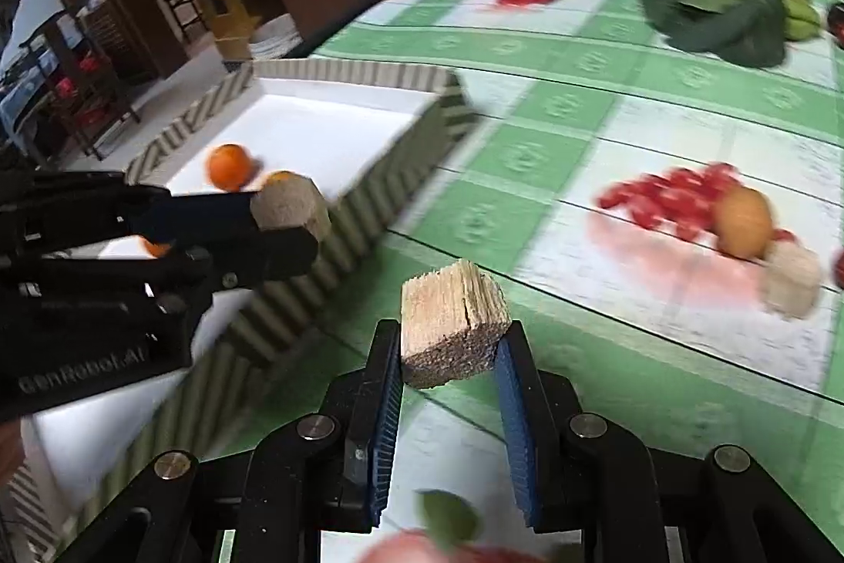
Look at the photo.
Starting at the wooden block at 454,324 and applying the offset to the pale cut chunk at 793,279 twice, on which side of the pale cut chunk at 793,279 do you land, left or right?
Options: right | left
right
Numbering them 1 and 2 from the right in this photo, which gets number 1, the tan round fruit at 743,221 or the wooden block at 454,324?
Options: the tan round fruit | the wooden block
the tan round fruit
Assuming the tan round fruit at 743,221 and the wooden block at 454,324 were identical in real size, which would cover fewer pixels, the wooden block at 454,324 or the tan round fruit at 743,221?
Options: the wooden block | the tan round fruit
the tan round fruit
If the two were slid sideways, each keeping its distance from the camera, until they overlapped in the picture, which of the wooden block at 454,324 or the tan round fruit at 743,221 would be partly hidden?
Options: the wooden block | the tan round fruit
the tan round fruit
